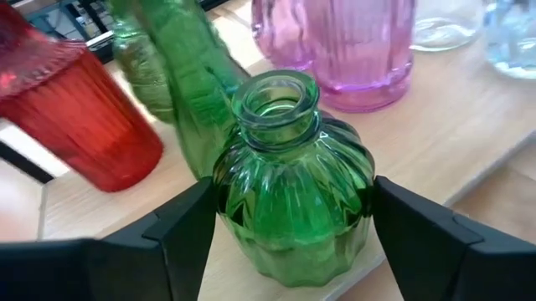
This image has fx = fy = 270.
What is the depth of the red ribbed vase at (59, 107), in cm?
15.5
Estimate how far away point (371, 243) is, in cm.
12.8
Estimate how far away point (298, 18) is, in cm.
19.6
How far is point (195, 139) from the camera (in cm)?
14.6
